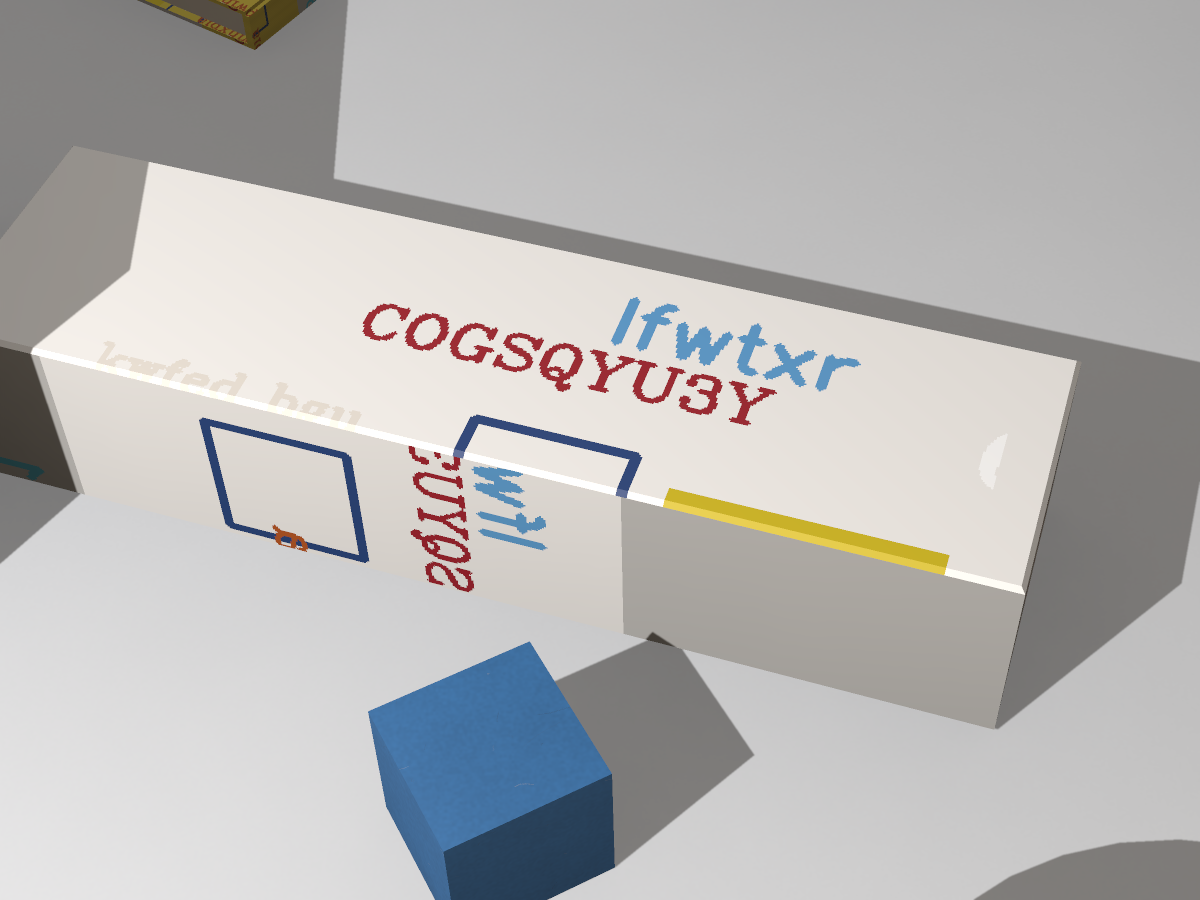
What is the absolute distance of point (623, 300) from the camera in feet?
1.086

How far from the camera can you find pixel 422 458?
31.3cm

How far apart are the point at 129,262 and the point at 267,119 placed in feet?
0.301

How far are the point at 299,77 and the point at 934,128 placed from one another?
5.39 inches

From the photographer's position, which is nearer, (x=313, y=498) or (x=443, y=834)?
(x=443, y=834)

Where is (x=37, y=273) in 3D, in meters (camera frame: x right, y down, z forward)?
(-0.096, -0.030, 0.338)

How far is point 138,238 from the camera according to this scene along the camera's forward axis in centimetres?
34.4

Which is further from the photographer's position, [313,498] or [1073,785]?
[313,498]

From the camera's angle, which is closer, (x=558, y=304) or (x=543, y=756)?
(x=543, y=756)

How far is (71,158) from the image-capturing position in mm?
358

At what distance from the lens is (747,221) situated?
0.398m

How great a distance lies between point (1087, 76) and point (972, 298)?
0.075 meters

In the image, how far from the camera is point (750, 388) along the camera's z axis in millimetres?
317

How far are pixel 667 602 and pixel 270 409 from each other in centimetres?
7.1

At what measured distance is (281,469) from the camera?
32.7 cm

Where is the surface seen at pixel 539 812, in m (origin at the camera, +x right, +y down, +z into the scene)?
(-0.009, 0.051, 0.280)

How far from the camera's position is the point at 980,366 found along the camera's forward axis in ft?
1.047

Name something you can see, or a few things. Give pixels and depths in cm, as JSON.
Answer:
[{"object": "box", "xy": [535, 426], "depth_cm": 31.3}]
